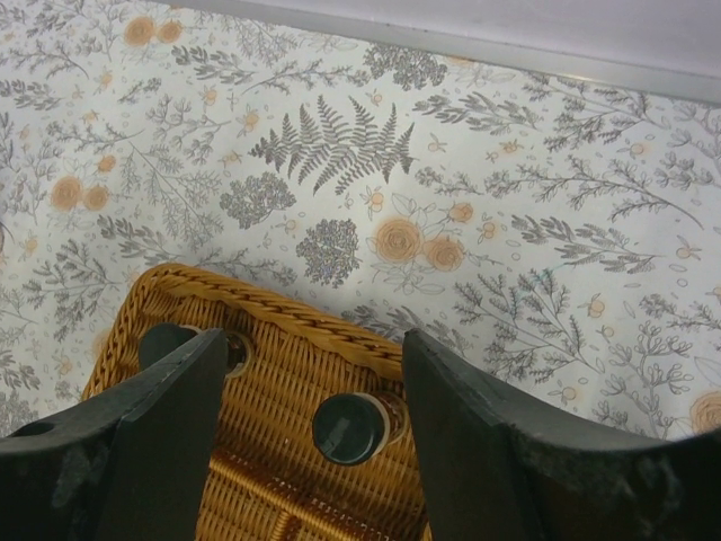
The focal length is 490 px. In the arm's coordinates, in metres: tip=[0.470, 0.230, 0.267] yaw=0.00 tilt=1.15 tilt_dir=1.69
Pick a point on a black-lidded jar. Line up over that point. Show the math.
Black-lidded jar: at (361, 422)
Going straight down, the gripper lands at: (398, 377)
Offset right in the picture ≈ -0.011 m
Offset up in the picture ≈ -0.030 m
Picture right, in the arm's axes = (cos(yaw), sin(yaw)) = (cos(0.00), sin(0.00)) = (1.000, 0.000)
Picture up, in the arm's axes = (-sin(yaw), cos(yaw)) = (0.000, 1.000)
Move = offset right × picture right + offset up × picture up = -0.011 × (1.000, 0.000) + (-0.030) × (0.000, 1.000) = (-0.011, -0.030) m
New position = tip + move = (0.470, 0.230) + (-0.011, -0.030) = (0.459, 0.200) m
Distance to move = √((-0.011)² + (-0.030)²) = 0.032 m
Lined up before the move (within 0.02 m)? 0.032 ≥ 0.02, so no
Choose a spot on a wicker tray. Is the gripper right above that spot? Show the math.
Wicker tray: at (278, 495)
Going straight down, the gripper lands at: (398, 377)
Offset right in the picture ≈ -0.081 m
Offset up in the picture ≈ -0.082 m
Picture right, in the arm's axes = (cos(yaw), sin(yaw)) = (cos(0.00), sin(0.00)) = (1.000, 0.000)
Picture up, in the arm's axes = (-sin(yaw), cos(yaw)) = (0.000, 1.000)
Move = offset right × picture right + offset up × picture up = -0.081 × (1.000, 0.000) + (-0.082) × (0.000, 1.000) = (-0.081, -0.082) m
New position = tip + move = (0.470, 0.230) + (-0.081, -0.082) = (0.389, 0.148) m
Distance to move = √((-0.081)² + (-0.082)²) = 0.115 m
Lined up (within 0.02 m)? 0.115 ≥ 0.02, so no
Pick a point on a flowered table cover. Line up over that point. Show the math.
Flowered table cover: at (530, 213)
Going straight down, the gripper lands at: (398, 377)
Offset right in the picture ≈ 0.114 m
Offset up in the picture ≈ 0.129 m
Picture right, in the arm's axes = (cos(yaw), sin(yaw)) = (cos(0.00), sin(0.00)) = (1.000, 0.000)
Picture up, in the arm's axes = (-sin(yaw), cos(yaw)) = (0.000, 1.000)
Move = offset right × picture right + offset up × picture up = 0.114 × (1.000, 0.000) + 0.129 × (0.000, 1.000) = (0.114, 0.129) m
New position = tip + move = (0.470, 0.230) + (0.114, 0.129) = (0.584, 0.359) m
Distance to move = √(0.114² + 0.129²) = 0.172 m
Lined up before the move (within 0.02 m)? 0.172 ≥ 0.02, so no
